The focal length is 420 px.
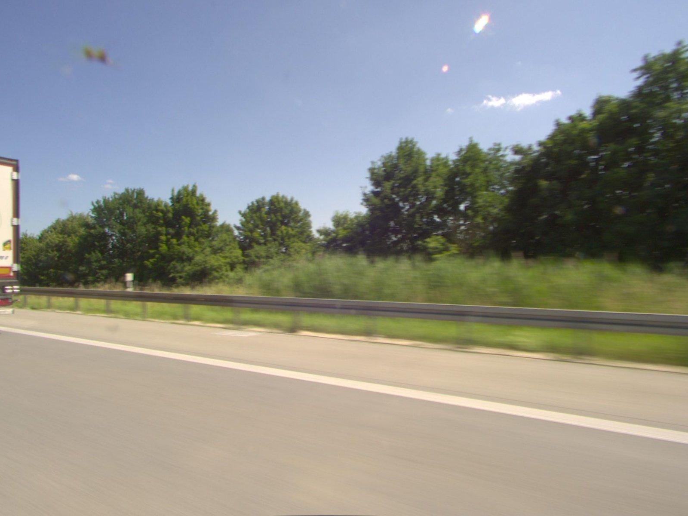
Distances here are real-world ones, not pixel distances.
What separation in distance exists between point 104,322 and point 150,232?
34387 millimetres

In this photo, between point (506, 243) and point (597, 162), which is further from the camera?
point (506, 243)

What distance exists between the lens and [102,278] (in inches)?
1701

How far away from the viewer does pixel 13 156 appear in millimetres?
8852

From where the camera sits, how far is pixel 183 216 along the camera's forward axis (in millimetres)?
44165

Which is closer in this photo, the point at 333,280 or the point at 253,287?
the point at 333,280

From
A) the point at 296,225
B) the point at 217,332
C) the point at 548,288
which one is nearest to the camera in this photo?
the point at 217,332

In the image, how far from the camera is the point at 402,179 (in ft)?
110

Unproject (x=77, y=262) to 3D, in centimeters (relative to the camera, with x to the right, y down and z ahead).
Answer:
(-3080, 47, 4736)

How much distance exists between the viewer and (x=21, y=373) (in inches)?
232

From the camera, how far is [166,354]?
7319 mm

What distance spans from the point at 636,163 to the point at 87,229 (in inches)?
1936

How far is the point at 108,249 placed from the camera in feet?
153

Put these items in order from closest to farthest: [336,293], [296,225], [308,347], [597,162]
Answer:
[308,347] → [336,293] → [597,162] → [296,225]

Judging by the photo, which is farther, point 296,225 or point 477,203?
point 296,225

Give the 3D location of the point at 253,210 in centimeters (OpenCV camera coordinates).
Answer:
(-958, -474, 4405)

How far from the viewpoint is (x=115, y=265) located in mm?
44111

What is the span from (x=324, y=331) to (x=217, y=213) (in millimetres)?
39452

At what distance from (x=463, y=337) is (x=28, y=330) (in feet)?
33.3

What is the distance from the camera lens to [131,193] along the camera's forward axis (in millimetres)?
46621

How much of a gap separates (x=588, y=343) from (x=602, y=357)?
1.05 ft

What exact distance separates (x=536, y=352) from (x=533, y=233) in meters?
23.6

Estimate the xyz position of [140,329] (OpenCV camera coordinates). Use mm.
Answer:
(-5081, 1708, 10291)
